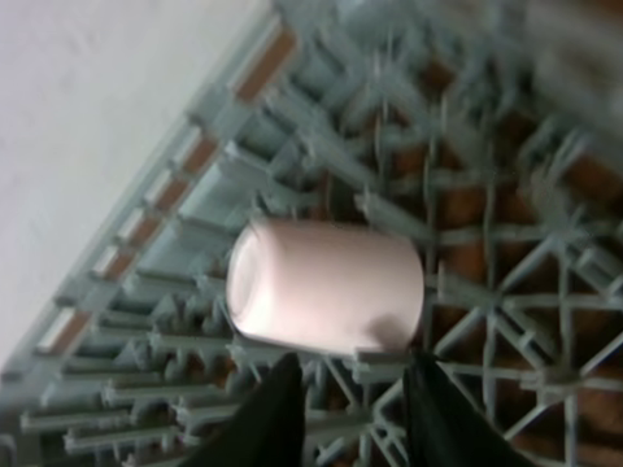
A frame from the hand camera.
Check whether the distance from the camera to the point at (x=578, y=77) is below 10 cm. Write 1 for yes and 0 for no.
0

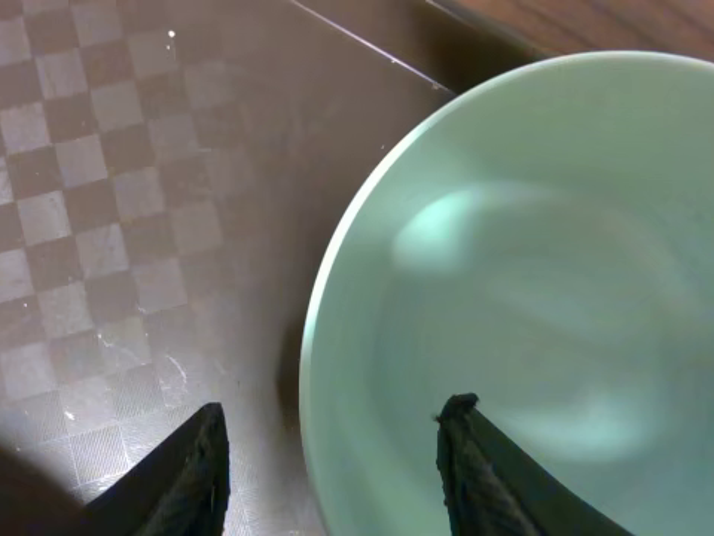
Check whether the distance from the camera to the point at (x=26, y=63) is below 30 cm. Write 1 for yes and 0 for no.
1

